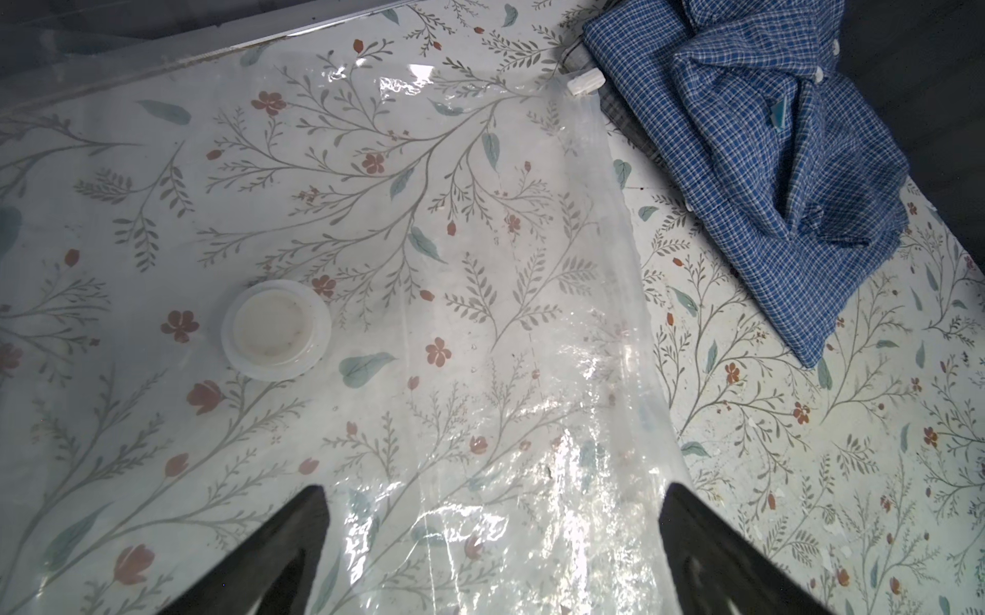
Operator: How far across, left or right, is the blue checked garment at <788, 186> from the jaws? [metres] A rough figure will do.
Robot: My estimate is 0.24 m to the right.
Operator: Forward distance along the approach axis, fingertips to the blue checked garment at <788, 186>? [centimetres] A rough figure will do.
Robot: The blue checked garment at <788, 186> is 23 cm ahead.
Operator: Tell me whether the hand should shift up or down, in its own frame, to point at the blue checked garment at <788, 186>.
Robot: For pointing at the blue checked garment at <788, 186>, the required vertical shift in the gripper's own frame is up.
